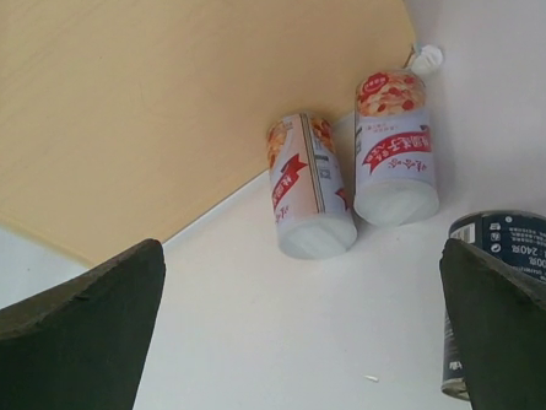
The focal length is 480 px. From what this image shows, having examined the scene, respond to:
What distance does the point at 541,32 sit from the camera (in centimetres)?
42.3

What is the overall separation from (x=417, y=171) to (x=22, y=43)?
0.293 meters

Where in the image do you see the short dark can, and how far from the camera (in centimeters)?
(524, 243), 27.9 centimeters

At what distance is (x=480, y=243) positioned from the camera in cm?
28.9

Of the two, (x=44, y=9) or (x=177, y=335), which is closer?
(x=44, y=9)

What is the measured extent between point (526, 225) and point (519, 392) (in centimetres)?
22.2

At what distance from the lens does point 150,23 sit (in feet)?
1.156

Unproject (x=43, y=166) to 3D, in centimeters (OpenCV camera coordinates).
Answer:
(-18.8, -3.2, 40.5)

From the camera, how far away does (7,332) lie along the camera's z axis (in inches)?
3.29

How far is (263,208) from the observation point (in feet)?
1.595

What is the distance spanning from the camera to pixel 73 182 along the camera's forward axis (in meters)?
0.427

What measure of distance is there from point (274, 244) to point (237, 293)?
57 millimetres

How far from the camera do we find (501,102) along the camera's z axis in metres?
0.409

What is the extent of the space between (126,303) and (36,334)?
3.9 centimetres

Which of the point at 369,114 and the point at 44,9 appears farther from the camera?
the point at 369,114

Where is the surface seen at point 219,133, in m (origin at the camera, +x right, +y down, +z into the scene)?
(-0.049, -0.066, 0.444)

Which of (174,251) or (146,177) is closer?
(146,177)

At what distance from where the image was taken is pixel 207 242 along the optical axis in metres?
0.501
